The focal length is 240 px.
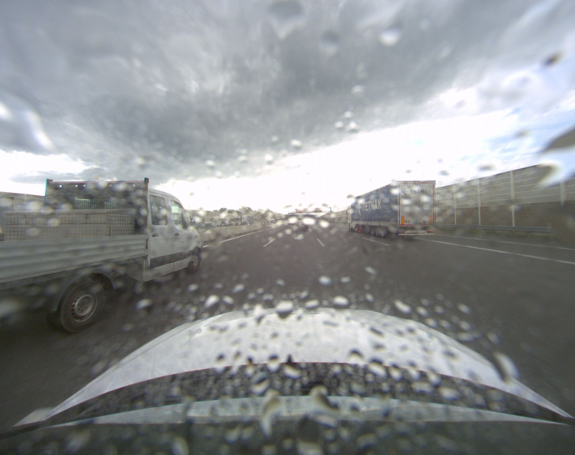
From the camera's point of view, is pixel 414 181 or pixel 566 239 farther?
pixel 566 239

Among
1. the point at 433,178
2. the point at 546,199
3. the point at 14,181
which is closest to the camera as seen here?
the point at 14,181

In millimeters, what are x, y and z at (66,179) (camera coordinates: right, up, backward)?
(-3038, 661, -3389)

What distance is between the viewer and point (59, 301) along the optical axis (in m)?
3.24

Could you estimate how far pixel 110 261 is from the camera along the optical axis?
4.04 meters

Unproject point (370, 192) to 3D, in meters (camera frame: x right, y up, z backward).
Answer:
(7.68, 3.19, -21.46)

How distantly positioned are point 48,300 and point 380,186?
19.1m

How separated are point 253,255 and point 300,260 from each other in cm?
240

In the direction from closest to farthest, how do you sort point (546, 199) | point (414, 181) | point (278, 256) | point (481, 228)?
point (278, 256)
point (414, 181)
point (546, 199)
point (481, 228)

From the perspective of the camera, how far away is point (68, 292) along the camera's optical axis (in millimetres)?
3342

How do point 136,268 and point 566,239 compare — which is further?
point 566,239

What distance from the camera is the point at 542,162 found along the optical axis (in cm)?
1775

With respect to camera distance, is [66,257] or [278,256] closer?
[66,257]

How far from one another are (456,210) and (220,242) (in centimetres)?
2820

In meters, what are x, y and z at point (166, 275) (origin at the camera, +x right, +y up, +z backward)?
(-2.76, -1.07, -5.63)

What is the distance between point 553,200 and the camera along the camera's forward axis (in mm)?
17308

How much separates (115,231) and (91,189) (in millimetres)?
740

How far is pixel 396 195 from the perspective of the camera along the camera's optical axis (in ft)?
51.6

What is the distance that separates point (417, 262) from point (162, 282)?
25.2 ft

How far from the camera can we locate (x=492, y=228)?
20941mm

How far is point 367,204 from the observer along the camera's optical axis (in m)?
22.5

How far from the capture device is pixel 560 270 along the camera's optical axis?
20.9 ft

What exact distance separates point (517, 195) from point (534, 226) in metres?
3.07
